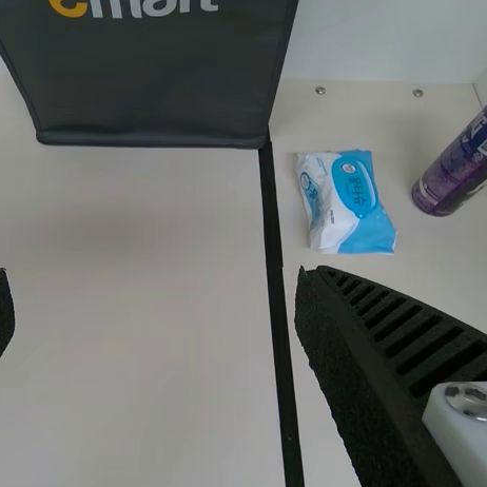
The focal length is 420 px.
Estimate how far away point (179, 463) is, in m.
0.386
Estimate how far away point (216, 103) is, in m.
0.483
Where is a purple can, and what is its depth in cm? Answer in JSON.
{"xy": [486, 148], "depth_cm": 39.7}
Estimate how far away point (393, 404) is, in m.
0.067
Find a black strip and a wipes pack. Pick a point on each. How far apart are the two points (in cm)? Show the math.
Black strip: at (269, 190), depth ≈ 51.5 cm
Wipes pack: at (350, 223), depth ≈ 43.8 cm
Gap in the image plane ≈ 8.5 cm
Depth gap = 51.5 − 43.8 = 7.7 cm
Distance = √(gap in the image plane² + depth gap²) = √(8.5² + 7.7²) = 11.5 cm
